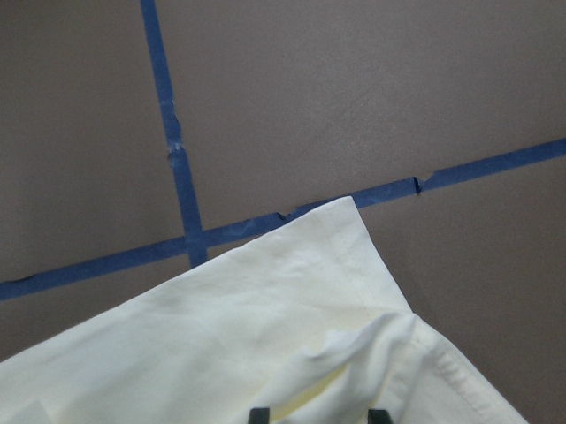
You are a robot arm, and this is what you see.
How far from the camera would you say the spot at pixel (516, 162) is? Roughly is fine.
23 centimetres
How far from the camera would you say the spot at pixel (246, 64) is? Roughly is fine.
26 centimetres
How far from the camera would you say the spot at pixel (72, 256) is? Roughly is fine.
22 centimetres
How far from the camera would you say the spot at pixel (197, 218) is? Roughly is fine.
23 centimetres
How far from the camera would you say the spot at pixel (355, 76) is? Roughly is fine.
25 centimetres
